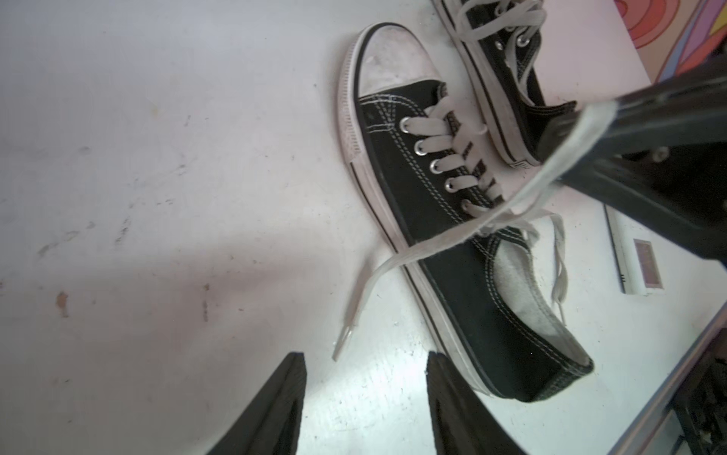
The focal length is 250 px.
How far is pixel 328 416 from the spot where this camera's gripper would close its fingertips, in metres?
0.073

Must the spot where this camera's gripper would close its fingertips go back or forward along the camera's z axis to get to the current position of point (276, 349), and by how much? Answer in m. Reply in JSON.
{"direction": "forward", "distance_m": 0.045}

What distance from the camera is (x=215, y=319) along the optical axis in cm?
13.3

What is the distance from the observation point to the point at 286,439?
7.9cm

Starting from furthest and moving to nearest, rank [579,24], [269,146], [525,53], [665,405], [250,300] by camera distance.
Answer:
1. [579,24]
2. [665,405]
3. [525,53]
4. [269,146]
5. [250,300]

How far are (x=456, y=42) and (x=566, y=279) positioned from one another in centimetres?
24.4

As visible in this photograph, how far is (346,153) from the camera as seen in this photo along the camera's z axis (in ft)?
0.563

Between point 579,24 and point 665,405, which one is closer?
point 665,405

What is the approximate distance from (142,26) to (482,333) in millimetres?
269

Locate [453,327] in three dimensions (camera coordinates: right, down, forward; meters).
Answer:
(0.055, 0.060, 0.157)

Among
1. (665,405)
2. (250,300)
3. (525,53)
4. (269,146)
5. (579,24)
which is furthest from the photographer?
(579,24)

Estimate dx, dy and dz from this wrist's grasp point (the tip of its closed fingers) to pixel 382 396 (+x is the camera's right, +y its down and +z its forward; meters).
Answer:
(0.011, 0.049, 0.061)

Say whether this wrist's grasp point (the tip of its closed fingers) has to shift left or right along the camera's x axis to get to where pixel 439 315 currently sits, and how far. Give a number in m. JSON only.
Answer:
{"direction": "right", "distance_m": 0.048}

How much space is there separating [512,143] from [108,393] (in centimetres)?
30.5

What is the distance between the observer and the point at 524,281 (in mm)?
160

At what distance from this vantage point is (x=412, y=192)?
0.163 meters

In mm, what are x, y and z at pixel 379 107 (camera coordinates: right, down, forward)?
(9, -69, 163)

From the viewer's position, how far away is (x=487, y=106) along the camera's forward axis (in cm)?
24.0

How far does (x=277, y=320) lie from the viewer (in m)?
0.144

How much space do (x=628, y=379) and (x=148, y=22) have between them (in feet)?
1.564

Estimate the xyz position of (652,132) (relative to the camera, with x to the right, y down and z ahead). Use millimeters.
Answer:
(94, -27, 82)

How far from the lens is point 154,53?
0.150m

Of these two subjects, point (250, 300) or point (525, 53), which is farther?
point (525, 53)

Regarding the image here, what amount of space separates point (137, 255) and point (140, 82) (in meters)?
0.092

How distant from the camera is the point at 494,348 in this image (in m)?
0.157

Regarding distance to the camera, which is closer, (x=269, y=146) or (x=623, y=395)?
(x=269, y=146)

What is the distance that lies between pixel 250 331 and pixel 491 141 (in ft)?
0.828
